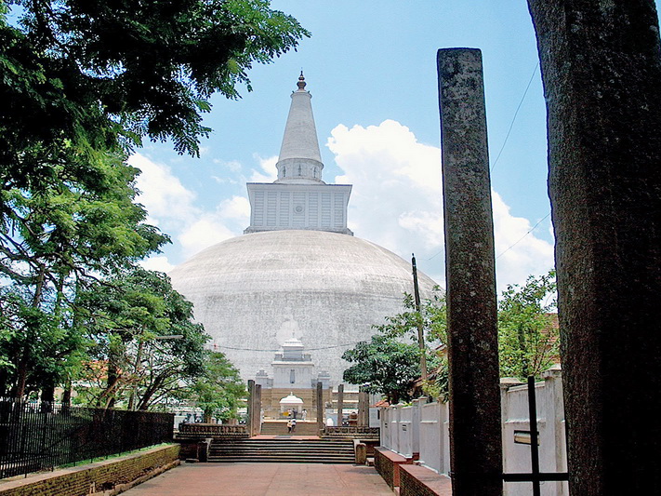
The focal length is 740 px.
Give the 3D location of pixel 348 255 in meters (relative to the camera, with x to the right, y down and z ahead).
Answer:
(1.53, 0.64, 63.78)

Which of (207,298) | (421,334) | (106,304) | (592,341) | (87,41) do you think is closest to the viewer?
(592,341)

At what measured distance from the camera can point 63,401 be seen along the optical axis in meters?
20.6

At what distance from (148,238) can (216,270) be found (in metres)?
43.1

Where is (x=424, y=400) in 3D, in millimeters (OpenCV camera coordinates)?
(1924, 3126, 15139)

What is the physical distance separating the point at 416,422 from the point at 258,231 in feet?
186

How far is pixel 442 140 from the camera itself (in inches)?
237

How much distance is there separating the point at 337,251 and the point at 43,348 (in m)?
49.5

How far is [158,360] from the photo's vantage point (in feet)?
92.3

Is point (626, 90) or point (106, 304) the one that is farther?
point (106, 304)

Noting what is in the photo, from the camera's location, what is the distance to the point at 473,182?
590 centimetres

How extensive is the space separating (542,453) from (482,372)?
192 cm

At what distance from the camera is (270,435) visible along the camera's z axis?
3506cm

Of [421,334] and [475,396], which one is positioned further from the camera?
[421,334]

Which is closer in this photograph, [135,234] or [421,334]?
[135,234]

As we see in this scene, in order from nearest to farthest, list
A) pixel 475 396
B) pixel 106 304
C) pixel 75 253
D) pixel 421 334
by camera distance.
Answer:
1. pixel 475 396
2. pixel 75 253
3. pixel 106 304
4. pixel 421 334

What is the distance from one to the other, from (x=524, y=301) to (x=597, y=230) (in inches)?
635

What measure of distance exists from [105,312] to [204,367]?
1051cm

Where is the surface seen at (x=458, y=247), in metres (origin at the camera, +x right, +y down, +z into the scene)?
(0.98, -0.01, 5.66)

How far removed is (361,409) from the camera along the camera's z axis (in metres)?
32.8

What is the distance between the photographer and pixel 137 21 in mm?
6861

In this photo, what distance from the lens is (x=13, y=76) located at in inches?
245

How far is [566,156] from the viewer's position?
2.48 m
